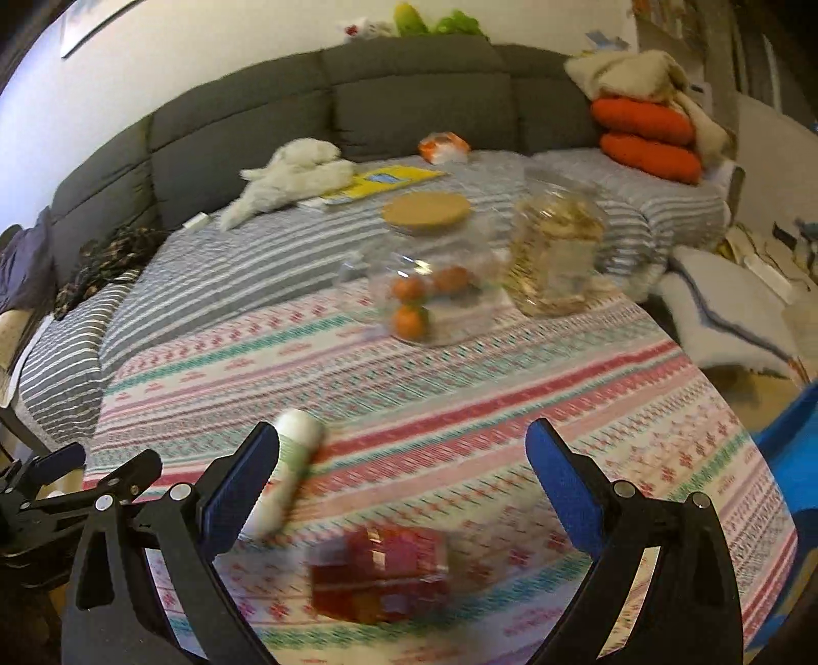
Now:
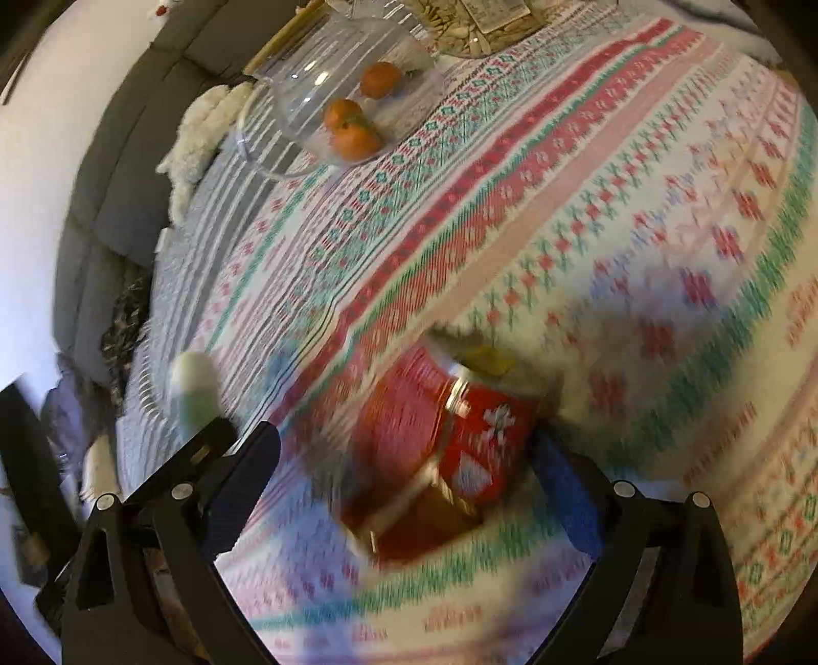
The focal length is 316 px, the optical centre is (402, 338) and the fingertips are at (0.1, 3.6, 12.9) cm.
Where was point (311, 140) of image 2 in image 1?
[377, 291]
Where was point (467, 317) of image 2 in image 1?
[419, 498]
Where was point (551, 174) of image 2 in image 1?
[514, 442]
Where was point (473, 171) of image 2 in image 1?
[470, 410]
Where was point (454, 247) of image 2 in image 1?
[433, 453]
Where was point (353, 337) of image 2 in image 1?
[335, 464]
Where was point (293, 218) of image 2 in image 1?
[326, 335]
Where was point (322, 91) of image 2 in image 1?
[414, 274]
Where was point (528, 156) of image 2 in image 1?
[508, 421]
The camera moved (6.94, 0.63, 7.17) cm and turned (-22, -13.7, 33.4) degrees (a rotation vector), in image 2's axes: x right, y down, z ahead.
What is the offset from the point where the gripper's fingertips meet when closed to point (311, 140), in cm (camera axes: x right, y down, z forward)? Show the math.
Same point in image 1: (377, 291)
Lens distortion: too large to triangulate
Estimated depth ≈ 23.5 cm
Right of the camera ≈ -8.2 cm
Down from the camera ≈ -17.8 cm
From the fingertips = (right, down, depth) − fingertips = (-8.2, -17.8, 23.5) − (0.1, 3.6, 12.9) = (-8.3, -21.4, 10.6) cm
Between the fingers? no
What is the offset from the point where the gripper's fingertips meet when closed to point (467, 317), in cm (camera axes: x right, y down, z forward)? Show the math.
Same point in image 1: (419, 498)
Lens distortion: too large to triangulate
Estimated depth ≈ 14.3 cm
Right of the camera = (x − centre x) × depth / focal length = (467 − 402) × 14.3 / 316 = 2.9 cm
Down from the camera = (y − centre y) × depth / focal length = (317 − 338) × 14.3 / 316 = -1.0 cm
From the fingertips = (right, down, depth) − fingertips = (2.9, -1.0, 14.3) − (0.1, 3.6, 12.9) = (2.8, -4.6, 1.4) cm
Between the fingers? no
